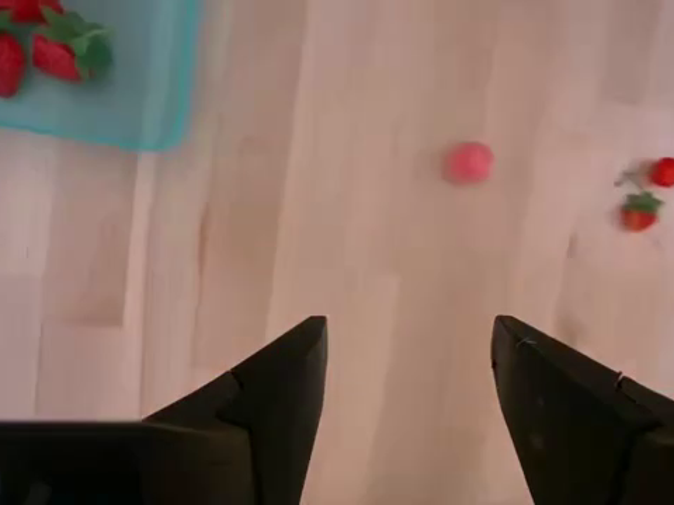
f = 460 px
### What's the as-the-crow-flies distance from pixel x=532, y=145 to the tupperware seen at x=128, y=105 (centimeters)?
~29.1 cm

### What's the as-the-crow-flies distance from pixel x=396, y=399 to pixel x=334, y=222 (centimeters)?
~14.5 cm

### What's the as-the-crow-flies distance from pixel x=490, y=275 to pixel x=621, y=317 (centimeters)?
~13.5 cm

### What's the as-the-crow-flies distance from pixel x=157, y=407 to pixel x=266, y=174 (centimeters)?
~17.5 cm

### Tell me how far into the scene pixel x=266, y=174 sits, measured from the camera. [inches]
I'd say 12.4 in.

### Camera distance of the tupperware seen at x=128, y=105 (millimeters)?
About 298 mm from the camera.

